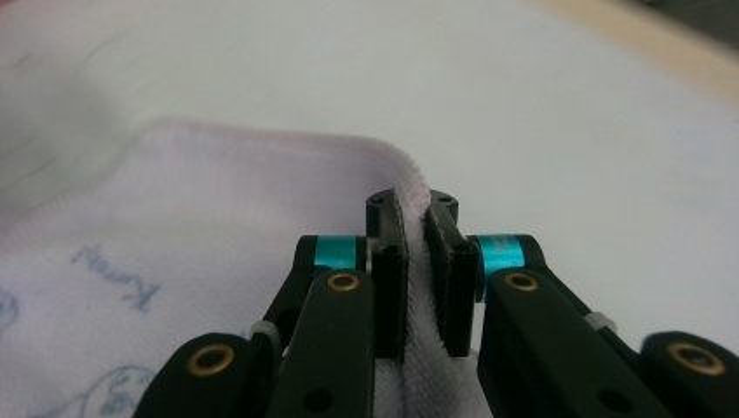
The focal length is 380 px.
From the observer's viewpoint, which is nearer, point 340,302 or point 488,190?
point 340,302

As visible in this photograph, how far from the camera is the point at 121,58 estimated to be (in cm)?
21.5

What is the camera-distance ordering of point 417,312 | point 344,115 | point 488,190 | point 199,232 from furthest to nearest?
point 344,115 → point 488,190 → point 199,232 → point 417,312

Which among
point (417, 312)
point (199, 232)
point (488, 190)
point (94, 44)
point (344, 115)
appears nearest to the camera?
point (417, 312)

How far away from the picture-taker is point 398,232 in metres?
0.09

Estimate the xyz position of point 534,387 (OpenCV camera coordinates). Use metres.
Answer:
(0.023, 0.026, 0.054)

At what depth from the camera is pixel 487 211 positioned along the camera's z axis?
0.17 m

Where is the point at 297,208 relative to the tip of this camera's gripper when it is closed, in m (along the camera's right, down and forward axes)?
(-0.039, -0.007, 0.045)

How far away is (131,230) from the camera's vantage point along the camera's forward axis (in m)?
0.15

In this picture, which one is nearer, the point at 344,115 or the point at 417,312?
the point at 417,312

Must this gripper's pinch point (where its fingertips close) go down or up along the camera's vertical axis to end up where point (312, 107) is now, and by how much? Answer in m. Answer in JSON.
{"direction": "up", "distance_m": 0.060}

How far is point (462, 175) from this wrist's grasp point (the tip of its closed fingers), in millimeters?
78

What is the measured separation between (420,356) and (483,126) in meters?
0.14

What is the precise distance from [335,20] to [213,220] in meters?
0.15

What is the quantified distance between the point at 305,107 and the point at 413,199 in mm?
114

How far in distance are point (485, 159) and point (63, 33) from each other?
25.6 cm

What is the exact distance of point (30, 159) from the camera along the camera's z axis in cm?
18.0

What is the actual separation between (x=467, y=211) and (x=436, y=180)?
21 mm

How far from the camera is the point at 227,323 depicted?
0.12 m

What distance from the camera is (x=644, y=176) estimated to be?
17.9 cm

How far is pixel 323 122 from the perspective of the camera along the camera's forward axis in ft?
0.63

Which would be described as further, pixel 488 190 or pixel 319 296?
pixel 488 190

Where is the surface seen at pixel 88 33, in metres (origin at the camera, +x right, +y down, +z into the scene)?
(-0.168, -0.105, 0.225)

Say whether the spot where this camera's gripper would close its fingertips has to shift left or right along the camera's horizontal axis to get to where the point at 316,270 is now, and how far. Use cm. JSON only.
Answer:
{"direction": "left", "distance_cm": 2.0}

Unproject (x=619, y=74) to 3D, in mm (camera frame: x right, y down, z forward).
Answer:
(143, -77, 215)

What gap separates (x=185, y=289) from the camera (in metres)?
0.13
